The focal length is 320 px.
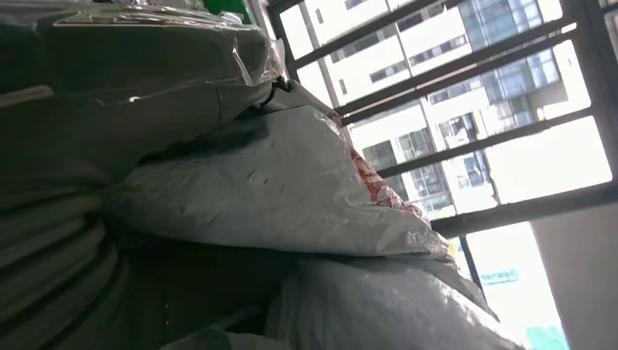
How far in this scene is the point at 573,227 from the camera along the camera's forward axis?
1811mm

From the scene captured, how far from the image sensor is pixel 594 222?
1.753m
